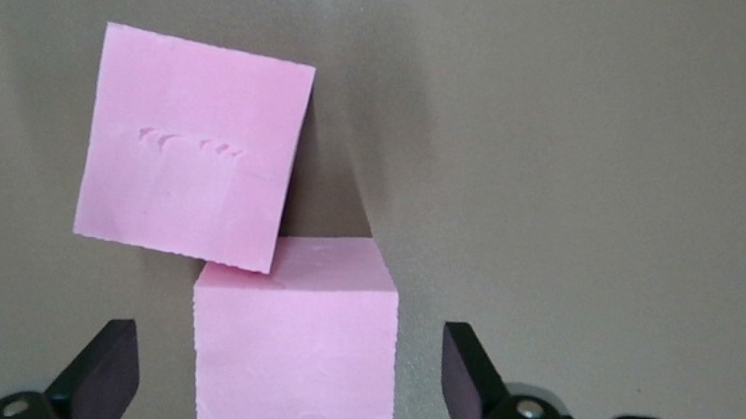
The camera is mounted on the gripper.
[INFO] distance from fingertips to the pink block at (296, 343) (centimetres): 0.8
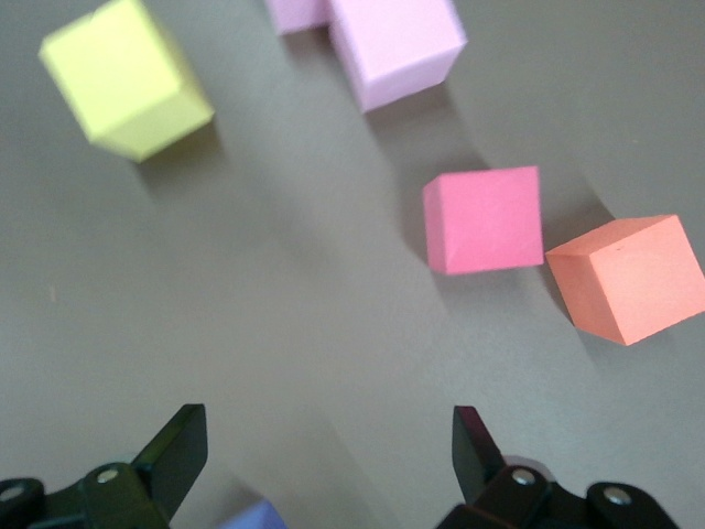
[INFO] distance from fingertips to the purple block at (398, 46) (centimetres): 21.3
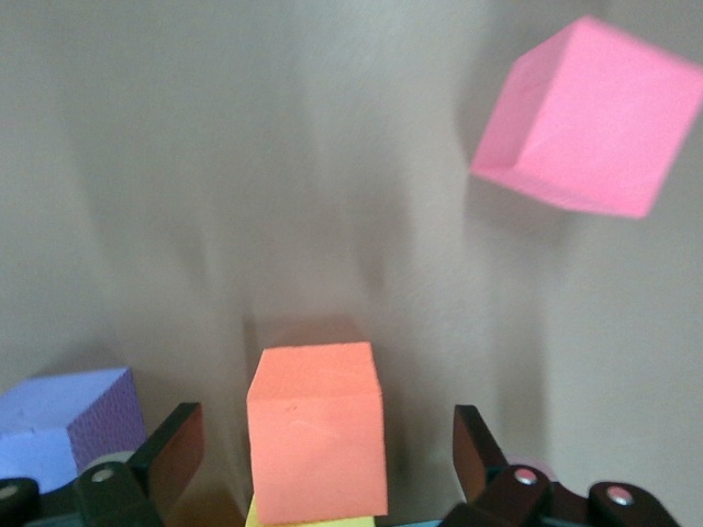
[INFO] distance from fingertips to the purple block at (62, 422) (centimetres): 12.2
